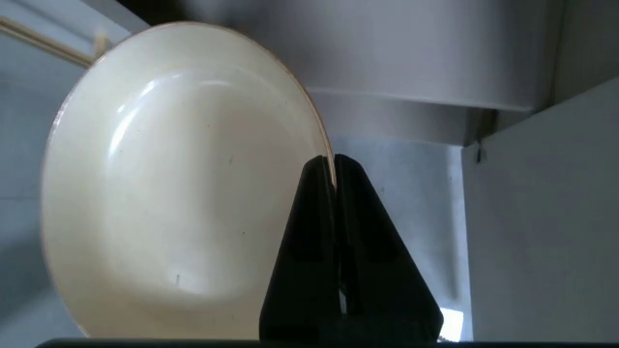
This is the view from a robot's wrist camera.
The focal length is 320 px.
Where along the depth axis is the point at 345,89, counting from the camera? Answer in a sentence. Along the camera's viewing axis, the point at 345,89 is 0.389 m out.
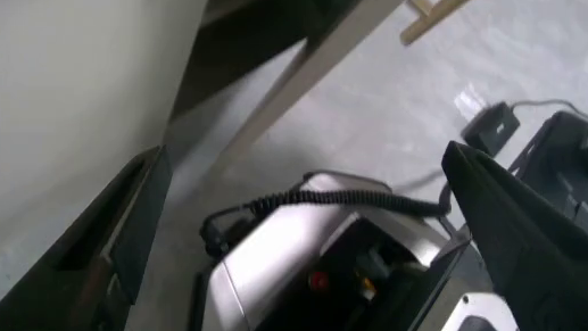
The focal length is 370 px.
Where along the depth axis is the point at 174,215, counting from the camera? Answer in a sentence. Along the camera's viewing axis, the point at 174,215 is 0.677 m out.
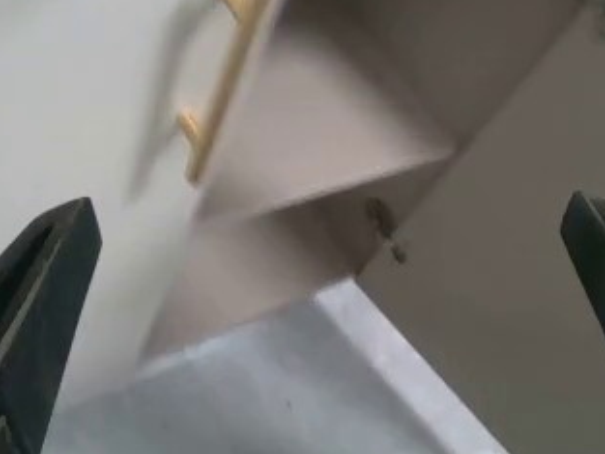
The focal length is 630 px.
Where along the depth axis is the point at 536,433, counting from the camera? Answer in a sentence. Along the camera's viewing axis, the point at 536,433 is 0.831 m out.
